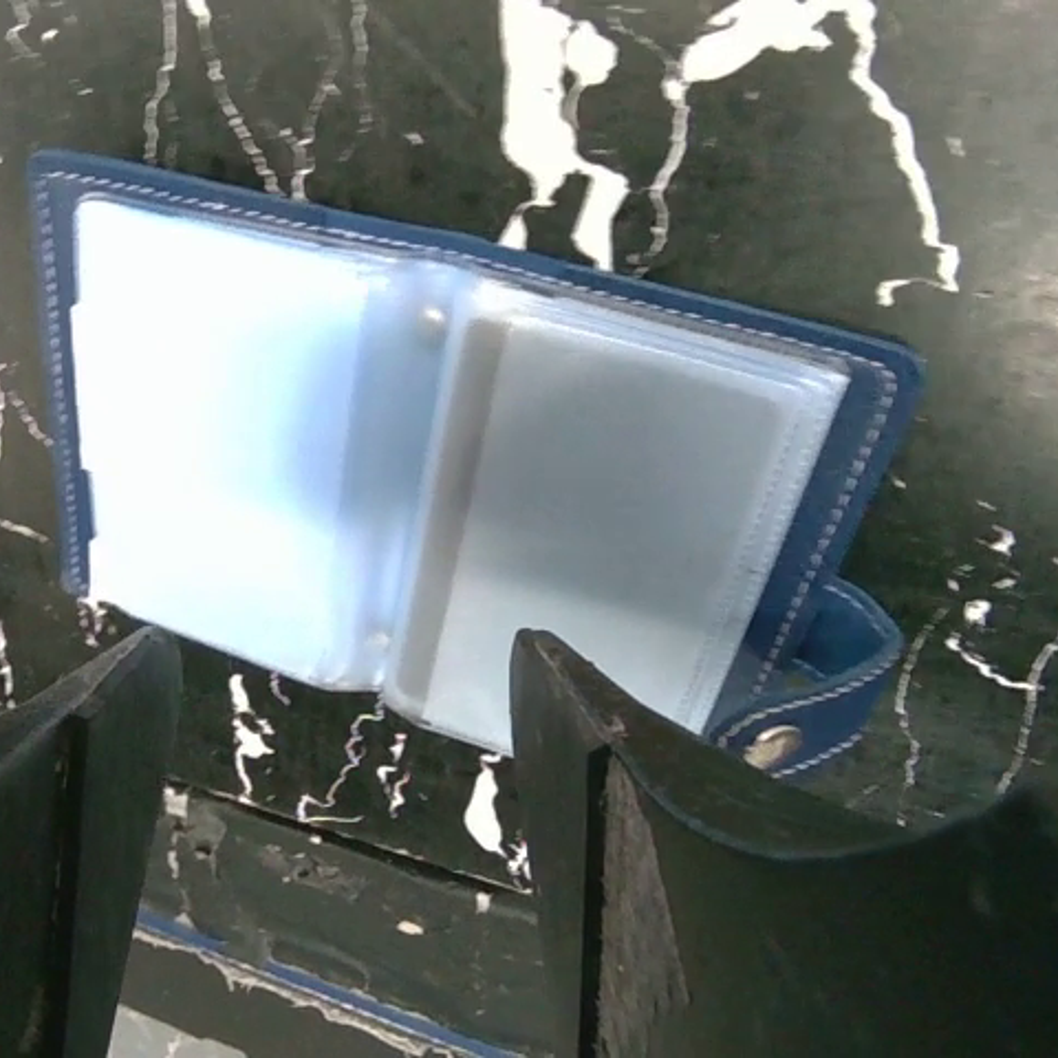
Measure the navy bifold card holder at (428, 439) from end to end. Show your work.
True size ≈ 15.7 cm
Opposite edges: (50, 399), (836, 570)
Apparent size = sqrt((836 - 50)^2 + (570 - 399)^2) = 804 px
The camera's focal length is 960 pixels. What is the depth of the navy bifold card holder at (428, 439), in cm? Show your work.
Depth = focal length * true size / apparent size = 960 * 15.7 / 804 = 18.7 cm
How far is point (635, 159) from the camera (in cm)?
14.9
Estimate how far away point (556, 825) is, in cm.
10.8
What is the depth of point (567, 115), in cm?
15.0
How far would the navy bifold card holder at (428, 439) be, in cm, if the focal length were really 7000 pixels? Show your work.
Depth = focal length * true size / apparent size = 7000 * 15.7 / 804 = 136.7 cm
